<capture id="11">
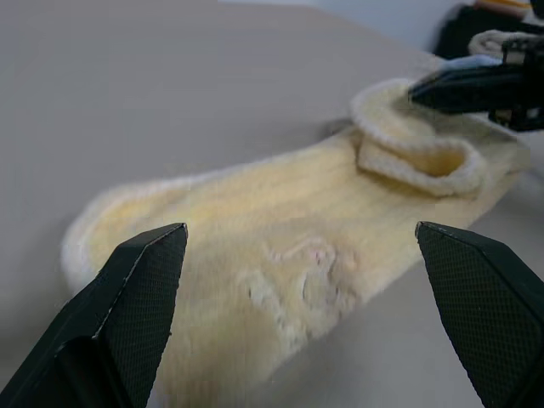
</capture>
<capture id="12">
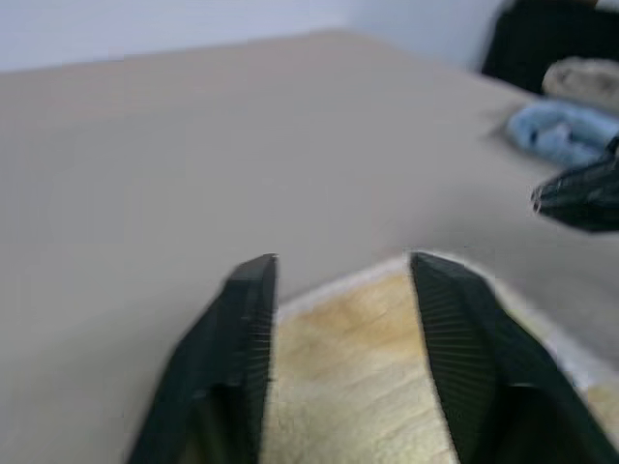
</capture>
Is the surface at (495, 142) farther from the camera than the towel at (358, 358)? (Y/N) Y
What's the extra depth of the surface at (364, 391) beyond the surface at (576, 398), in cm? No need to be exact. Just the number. 12
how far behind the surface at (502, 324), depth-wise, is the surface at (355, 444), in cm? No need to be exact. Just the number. 9
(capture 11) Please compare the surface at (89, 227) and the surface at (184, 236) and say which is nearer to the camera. surface at (184, 236)
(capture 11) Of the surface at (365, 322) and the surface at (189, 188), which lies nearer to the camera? surface at (365, 322)
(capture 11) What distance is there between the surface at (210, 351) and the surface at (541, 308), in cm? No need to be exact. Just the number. 9
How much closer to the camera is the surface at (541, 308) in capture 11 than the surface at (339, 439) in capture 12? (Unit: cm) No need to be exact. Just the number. 10
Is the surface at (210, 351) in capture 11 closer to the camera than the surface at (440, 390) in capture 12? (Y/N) N
